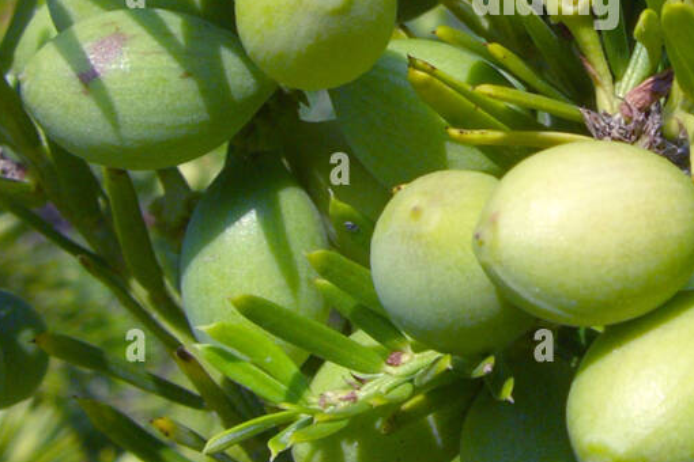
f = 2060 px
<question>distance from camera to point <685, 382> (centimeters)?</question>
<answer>19 centimeters</answer>
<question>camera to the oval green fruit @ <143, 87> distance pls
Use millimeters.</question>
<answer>205 millimeters</answer>
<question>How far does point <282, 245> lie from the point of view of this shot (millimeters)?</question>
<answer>216 millimeters</answer>
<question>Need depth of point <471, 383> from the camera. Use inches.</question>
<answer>9 inches</answer>
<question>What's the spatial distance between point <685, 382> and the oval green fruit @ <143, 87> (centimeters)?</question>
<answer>6 centimeters</answer>
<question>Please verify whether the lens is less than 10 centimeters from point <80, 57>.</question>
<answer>no</answer>
